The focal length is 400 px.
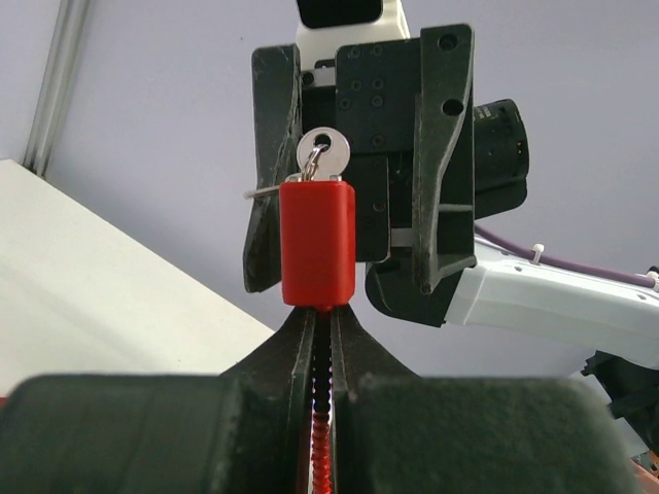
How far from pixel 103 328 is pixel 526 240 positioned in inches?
24.66

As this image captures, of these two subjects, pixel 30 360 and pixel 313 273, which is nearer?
pixel 313 273

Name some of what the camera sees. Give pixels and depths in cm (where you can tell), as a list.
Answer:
- red padlock (317, 242): 10.7 cm
- red cable (321, 422)
- key (324, 153): 11.6 cm

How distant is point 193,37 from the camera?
2.014 feet

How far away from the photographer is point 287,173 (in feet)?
0.491

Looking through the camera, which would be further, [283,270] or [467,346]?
[467,346]

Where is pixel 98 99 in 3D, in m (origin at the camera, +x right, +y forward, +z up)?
(-0.401, 0.679, 0.263)

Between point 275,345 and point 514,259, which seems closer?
point 275,345

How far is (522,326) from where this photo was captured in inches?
11.85

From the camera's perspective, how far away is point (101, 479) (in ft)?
0.096

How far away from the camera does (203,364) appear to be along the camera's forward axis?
1.868 feet

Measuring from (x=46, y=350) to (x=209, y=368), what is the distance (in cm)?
19.8

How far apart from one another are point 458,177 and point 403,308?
129 mm

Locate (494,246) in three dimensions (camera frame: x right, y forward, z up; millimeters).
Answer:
(130, 318, 5)

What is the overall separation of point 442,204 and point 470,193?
0.58 inches

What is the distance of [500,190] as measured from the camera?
259mm

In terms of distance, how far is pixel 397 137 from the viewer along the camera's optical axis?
0.595 feet

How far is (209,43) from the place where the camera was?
2.012 ft
